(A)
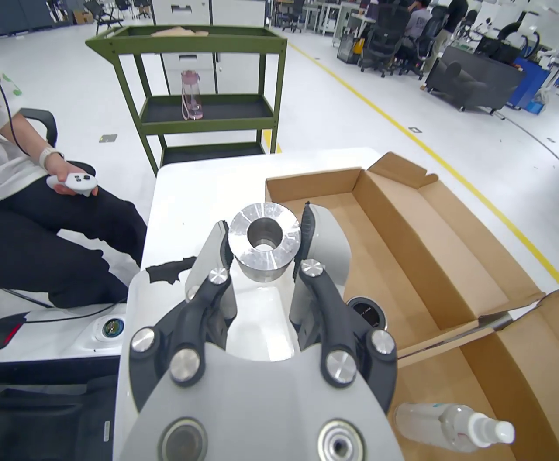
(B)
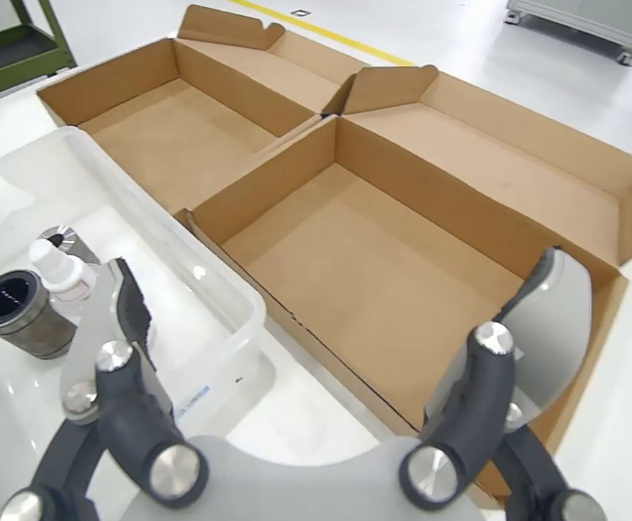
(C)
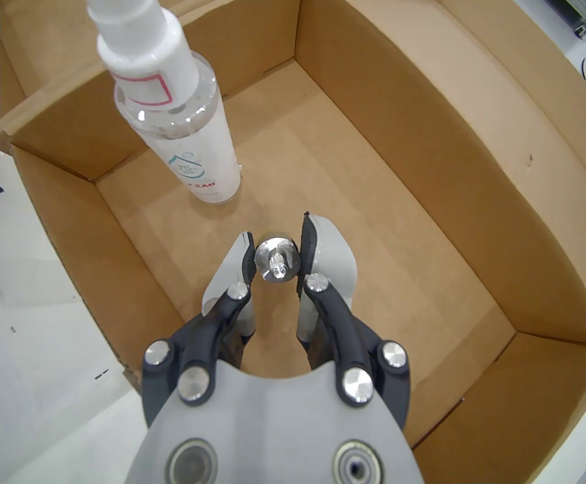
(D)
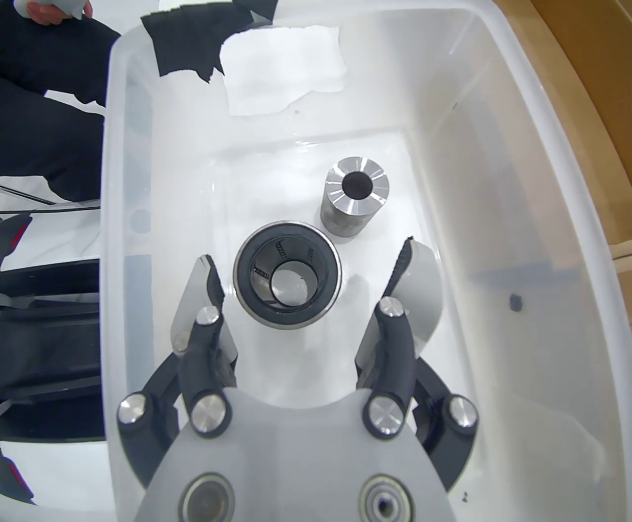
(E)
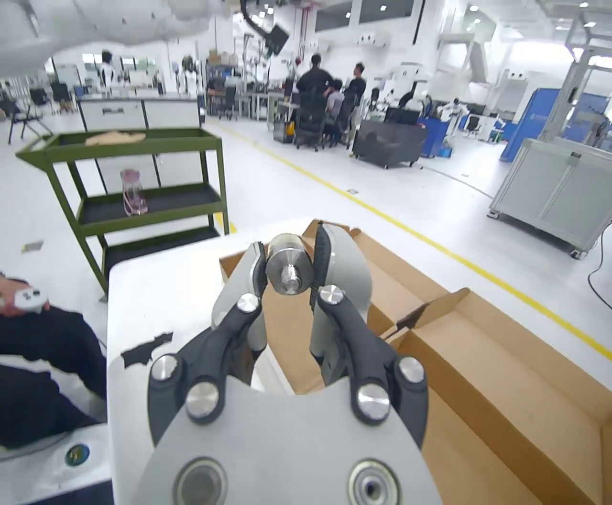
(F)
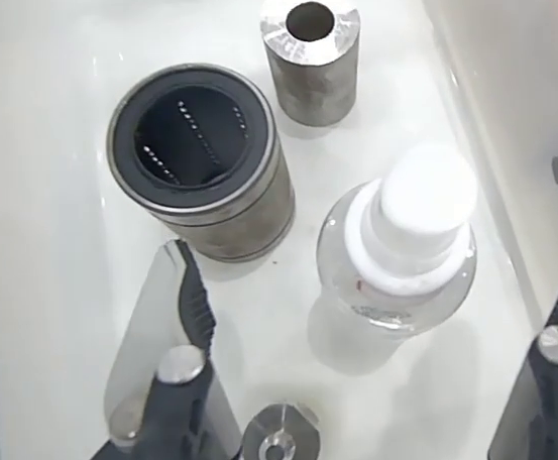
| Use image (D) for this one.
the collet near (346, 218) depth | 0.142 meters |
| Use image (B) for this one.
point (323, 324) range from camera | 0.320 meters |
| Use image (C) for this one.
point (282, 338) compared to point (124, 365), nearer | Point (124, 365) |
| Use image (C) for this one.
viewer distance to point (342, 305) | 0.080 meters |
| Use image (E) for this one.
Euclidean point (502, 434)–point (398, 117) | 3.501 meters |
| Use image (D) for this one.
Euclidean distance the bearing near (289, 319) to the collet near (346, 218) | 0.069 meters |
